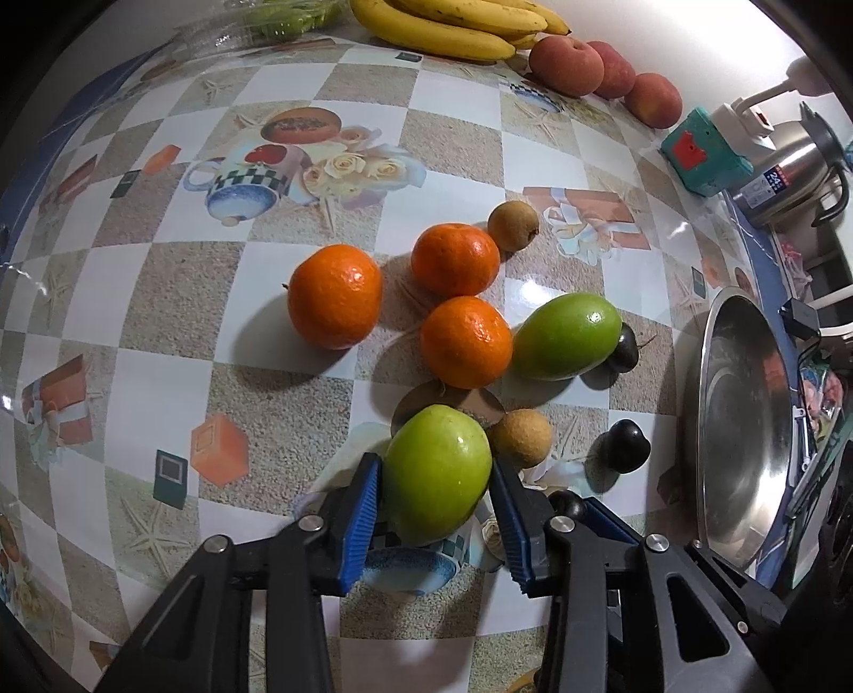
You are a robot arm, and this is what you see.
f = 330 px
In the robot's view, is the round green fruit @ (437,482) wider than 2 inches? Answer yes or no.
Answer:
no
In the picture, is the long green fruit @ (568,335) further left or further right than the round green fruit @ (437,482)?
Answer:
right
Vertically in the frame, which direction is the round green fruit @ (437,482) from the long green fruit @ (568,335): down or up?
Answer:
down
